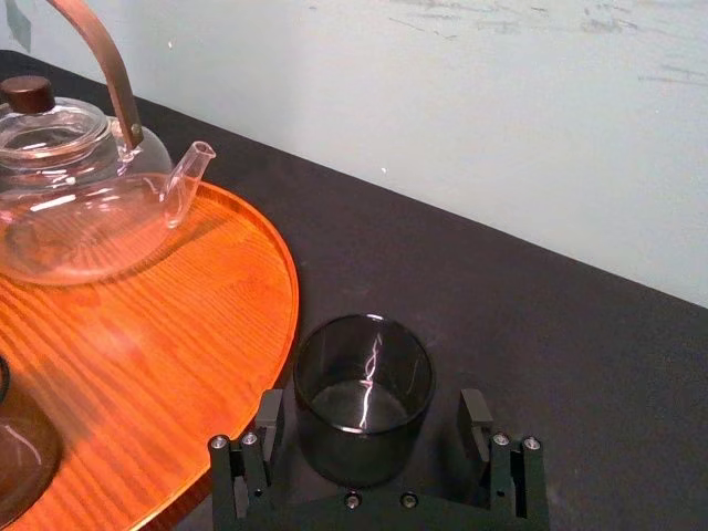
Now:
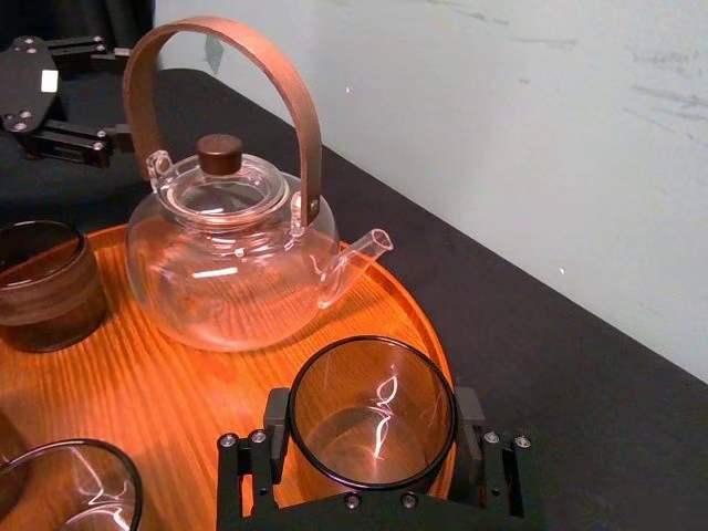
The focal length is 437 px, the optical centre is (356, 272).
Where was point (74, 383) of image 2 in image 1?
out of view
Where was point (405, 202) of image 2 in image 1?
[246, 142]
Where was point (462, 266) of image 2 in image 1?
[302, 182]
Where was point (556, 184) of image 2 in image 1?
[360, 94]
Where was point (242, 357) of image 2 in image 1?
[103, 285]
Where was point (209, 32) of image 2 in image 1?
out of view
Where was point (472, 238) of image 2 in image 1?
[311, 161]
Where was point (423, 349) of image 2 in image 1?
[273, 251]
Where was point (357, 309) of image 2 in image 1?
[209, 229]
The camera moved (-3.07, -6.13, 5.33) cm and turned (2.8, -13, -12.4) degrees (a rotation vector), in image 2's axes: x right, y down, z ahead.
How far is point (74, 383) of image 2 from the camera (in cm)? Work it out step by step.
Match in image 1: out of view, so can't triangulate
Depth by eye ≈ 26.2 cm
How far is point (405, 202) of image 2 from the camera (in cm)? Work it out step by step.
Match in image 1: (246, 142)
Lens distortion: small
With the camera's turn undone = (246, 142) rotated by (-2.8, 13, 12.4) degrees = (374, 158)
Disparity in y = 158 − 202 = -44 px
Pixels from centre = 158 − 272 = -114 px
Depth = (focal length × move down − pixels from centre × move ahead) / disparity = (437 × (-6.13) − (-114) × 5.33) / (-44) = (-2678.81 − (-607.62)) / (-44) = -2071.19 / (-44) = 47.1 cm
